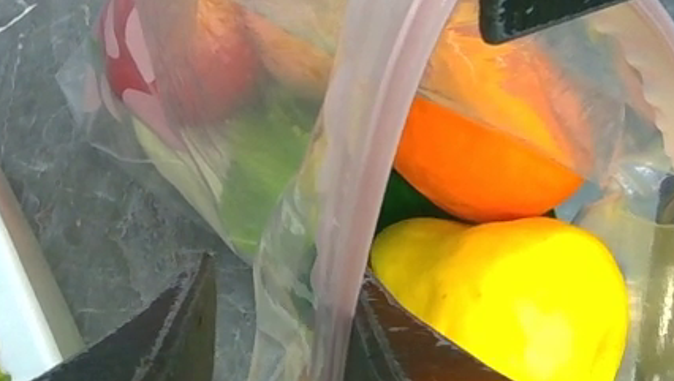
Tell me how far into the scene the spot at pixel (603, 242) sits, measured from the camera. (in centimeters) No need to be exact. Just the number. 18
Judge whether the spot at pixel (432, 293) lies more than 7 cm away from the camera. Yes
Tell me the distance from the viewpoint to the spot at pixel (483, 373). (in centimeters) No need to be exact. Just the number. 9
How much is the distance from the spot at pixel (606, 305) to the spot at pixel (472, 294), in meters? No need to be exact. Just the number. 0.03
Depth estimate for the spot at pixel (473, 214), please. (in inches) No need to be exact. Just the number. 7
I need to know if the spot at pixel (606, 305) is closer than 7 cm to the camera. No
